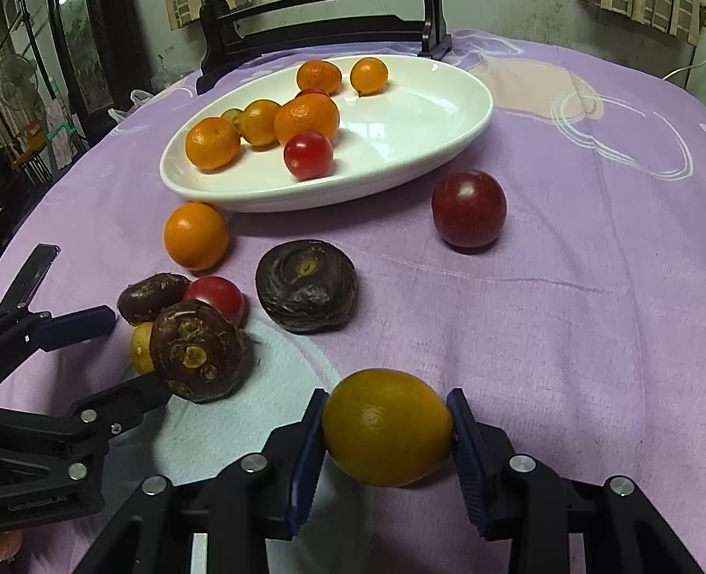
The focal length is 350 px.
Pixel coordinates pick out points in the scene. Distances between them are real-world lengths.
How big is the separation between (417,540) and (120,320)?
19.7 centimetres

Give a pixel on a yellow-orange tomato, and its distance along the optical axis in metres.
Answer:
(387, 426), 0.089 metres

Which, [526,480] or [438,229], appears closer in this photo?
[526,480]

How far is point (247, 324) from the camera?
0.159 metres

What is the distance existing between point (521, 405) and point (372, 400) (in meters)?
0.064

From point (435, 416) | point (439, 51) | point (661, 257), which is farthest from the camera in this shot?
point (439, 51)

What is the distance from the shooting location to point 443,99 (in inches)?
10.08

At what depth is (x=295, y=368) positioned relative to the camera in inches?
5.60

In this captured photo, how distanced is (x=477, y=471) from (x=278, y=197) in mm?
142

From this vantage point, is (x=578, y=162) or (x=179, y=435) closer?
(x=179, y=435)

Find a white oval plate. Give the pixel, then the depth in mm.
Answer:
(432, 108), 256 mm

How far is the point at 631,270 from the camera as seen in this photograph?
140 millimetres

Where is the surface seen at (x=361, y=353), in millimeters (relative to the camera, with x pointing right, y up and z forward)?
(3, -27, 142)

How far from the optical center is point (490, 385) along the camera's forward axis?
12.3 cm

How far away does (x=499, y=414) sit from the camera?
0.116 m

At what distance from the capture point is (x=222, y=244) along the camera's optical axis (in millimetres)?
180

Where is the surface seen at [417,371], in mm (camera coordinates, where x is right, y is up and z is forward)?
(25, -34, 133)

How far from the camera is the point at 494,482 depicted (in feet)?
0.216

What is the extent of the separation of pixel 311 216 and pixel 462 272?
92 mm
